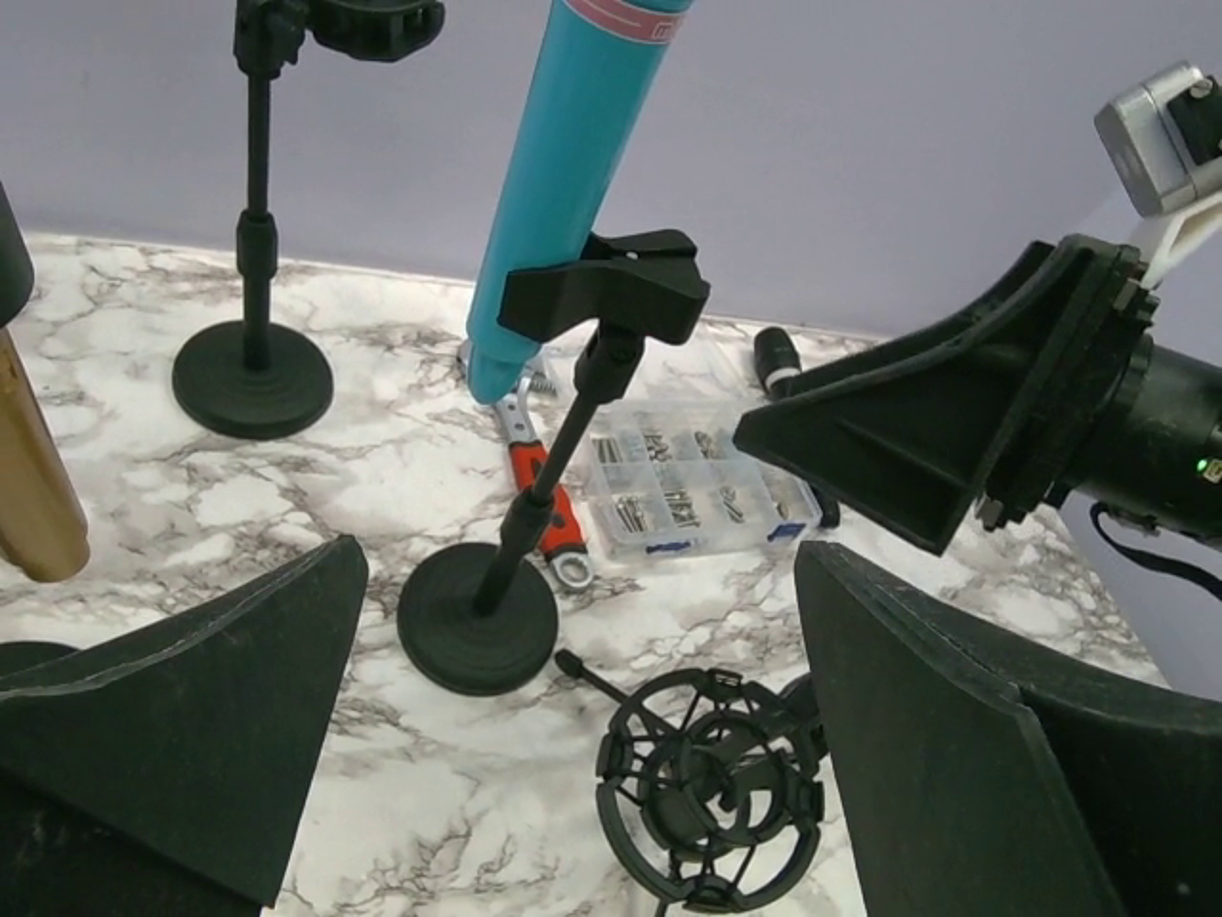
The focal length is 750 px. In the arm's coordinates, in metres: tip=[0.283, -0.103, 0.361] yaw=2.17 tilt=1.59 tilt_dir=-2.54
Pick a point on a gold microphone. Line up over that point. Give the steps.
Gold microphone: at (44, 533)
Where the gripper would land: (368, 904)
Gap right in the image ≈ -0.158 m
Gap up in the image ≈ 0.081 m
Image right, in the arm's axes = (cos(yaw), sin(yaw)) = (cos(2.17), sin(2.17)) = (-0.564, 0.826)
Image up, in the arm's axes = (-sin(yaw), cos(yaw)) = (-0.826, -0.564)
Move = gap right × image right + gap up × image up = -0.158 × (-0.564, 0.826) + 0.081 × (-0.826, -0.564) = (0.022, -0.176) m
New position = tip + move = (0.283, -0.103) + (0.022, -0.176) = (0.305, -0.279) m
Length of the move = √(0.022² + (-0.176)²) = 0.177 m
Lined up before moving (within 0.02 m)? 0.177 ≥ 0.02, so no
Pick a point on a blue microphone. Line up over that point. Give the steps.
Blue microphone: at (604, 46)
Where the gripper would land: (368, 904)
Gap right in the image ≈ -0.014 m (measured parallel to the ground, though from here the point appears right of the landing spot)
Gap up in the image ≈ 0.138 m
Image right, in the arm's axes = (cos(yaw), sin(yaw)) = (cos(2.17), sin(2.17)) = (-0.564, 0.826)
Image up, in the arm's axes = (-sin(yaw), cos(yaw)) = (-0.826, -0.564)
Move = gap right × image right + gap up × image up = -0.014 × (-0.564, 0.826) + 0.138 × (-0.826, -0.564) = (-0.106, -0.089) m
New position = tip + move = (0.283, -0.103) + (-0.106, -0.089) = (0.177, -0.192) m
Length of the move = √((-0.106)² + (-0.089)²) = 0.138 m
Lined up before moving (within 0.02 m)? 0.138 ≥ 0.02, so no
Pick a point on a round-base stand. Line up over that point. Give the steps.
Round-base stand: at (472, 654)
Where the gripper would land: (368, 904)
Gap right in the image ≈ 0.034 m
Gap up in the image ≈ 0.142 m
Image right, in the arm's axes = (cos(yaw), sin(yaw)) = (cos(2.17), sin(2.17)) = (-0.564, 0.826)
Image up, in the arm's axes = (-sin(yaw), cos(yaw)) = (-0.826, -0.564)
Move = gap right × image right + gap up × image up = 0.034 × (-0.564, 0.826) + 0.142 × (-0.826, -0.564) = (-0.136, -0.052) m
New position = tip + move = (0.283, -0.103) + (-0.136, -0.052) = (0.147, -0.155) m
Length of the move = √((-0.136)² + (-0.052)²) = 0.146 m
Lined up before moving (within 0.02 m)? 0.146 ≥ 0.02, so no
